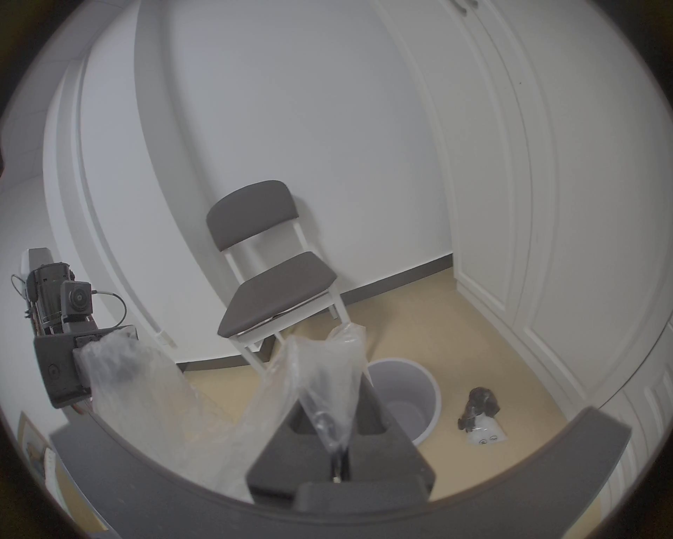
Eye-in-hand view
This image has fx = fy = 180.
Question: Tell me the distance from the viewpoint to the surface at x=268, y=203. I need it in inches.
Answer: 27.7

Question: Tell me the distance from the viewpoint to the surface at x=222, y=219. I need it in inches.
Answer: 26.1

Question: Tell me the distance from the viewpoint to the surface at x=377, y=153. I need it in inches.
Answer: 29.5

